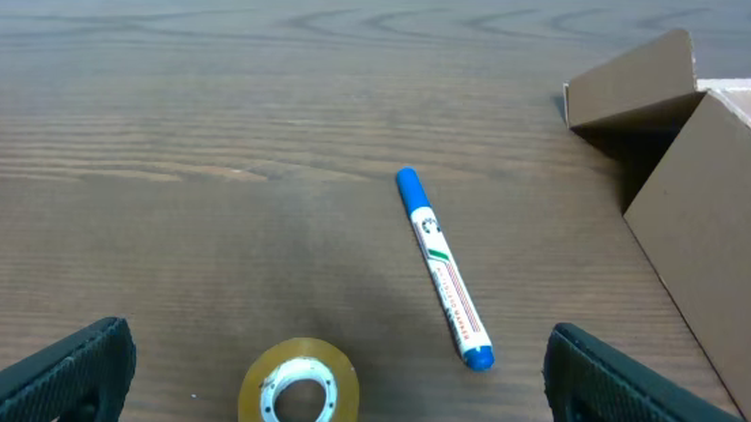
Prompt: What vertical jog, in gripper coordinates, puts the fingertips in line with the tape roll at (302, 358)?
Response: down by 97 millimeters

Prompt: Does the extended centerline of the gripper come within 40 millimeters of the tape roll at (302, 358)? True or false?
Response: false

